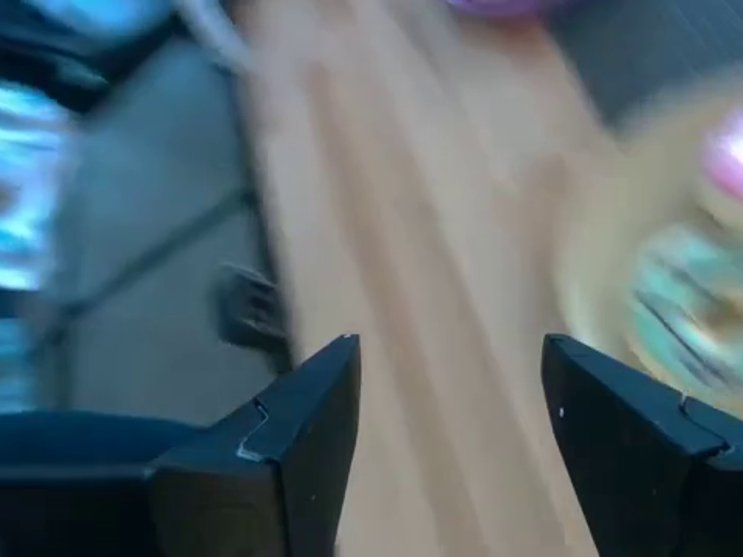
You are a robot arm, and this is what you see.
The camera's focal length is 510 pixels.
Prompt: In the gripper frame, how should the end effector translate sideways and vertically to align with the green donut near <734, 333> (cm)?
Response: Right 14.1 centimetres / down 5.2 centimetres.

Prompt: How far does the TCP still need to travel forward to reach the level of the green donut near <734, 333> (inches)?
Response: 4.7 inches.

